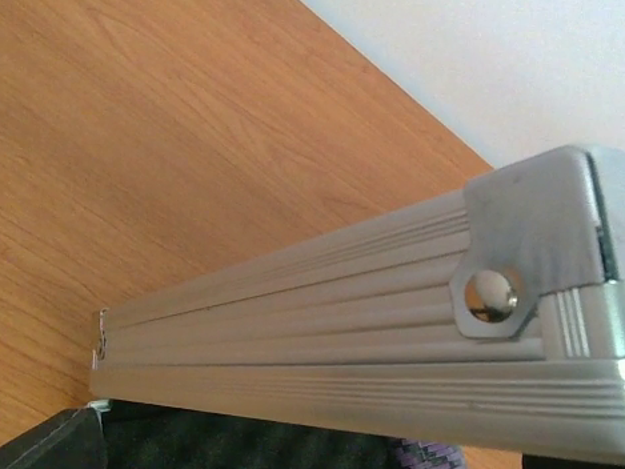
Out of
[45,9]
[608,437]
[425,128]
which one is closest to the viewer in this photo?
[608,437]

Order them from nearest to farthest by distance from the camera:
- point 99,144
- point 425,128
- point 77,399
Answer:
point 77,399
point 99,144
point 425,128

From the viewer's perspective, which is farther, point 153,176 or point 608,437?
point 153,176

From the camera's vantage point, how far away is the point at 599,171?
64 millimetres

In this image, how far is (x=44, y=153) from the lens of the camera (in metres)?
0.281

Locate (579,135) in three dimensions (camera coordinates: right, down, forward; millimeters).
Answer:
(266, -99, 522)

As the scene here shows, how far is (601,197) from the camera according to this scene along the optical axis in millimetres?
62

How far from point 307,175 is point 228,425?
0.670ft

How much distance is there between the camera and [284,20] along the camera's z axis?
0.478 m

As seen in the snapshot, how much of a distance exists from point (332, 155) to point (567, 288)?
1.208ft

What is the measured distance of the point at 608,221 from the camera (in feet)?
0.201

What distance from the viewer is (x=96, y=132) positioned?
1.007ft

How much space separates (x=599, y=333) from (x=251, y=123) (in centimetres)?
35.1

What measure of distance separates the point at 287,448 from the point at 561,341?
22.2cm

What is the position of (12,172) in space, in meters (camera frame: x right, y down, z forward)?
(-0.154, -0.032, 0.266)

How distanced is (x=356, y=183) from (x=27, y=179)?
0.239m

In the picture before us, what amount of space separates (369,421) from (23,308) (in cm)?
21.2

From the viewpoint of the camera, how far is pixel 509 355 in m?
0.064

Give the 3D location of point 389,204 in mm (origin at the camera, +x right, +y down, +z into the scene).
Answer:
(64, -24, 433)

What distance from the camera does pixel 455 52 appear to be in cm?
50.5

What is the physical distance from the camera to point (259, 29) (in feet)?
1.473

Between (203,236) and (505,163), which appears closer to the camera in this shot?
(203,236)

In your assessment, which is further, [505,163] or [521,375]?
[505,163]
